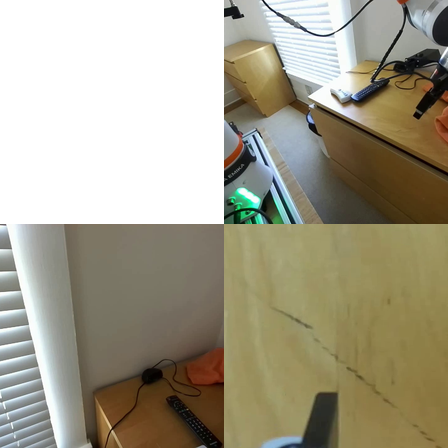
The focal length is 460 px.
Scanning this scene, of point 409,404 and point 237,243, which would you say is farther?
point 237,243

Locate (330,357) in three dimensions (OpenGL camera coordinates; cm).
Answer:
(-0.3, -1.0, -21.4)

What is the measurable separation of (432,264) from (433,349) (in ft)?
0.125

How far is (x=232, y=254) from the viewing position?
226 millimetres

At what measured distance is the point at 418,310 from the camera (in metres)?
0.205

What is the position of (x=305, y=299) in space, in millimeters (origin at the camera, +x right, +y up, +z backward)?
(-14, 17, -218)

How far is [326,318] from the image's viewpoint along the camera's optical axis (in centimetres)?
21.5

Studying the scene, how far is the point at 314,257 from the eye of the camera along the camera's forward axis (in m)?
0.217

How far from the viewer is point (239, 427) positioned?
225 millimetres

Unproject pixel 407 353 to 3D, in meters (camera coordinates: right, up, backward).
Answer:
(0.033, -0.008, -0.206)

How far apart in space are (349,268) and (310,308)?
2.6cm

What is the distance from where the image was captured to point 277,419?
0.723 feet

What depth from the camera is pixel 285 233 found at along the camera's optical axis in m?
0.220

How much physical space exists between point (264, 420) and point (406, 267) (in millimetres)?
99

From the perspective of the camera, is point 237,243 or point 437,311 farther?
point 237,243

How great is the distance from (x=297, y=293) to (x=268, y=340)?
0.026 m

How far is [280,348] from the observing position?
22.0 centimetres

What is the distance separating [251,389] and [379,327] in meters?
0.069

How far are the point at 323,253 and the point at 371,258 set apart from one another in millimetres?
23

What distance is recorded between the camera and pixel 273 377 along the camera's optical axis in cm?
22.1
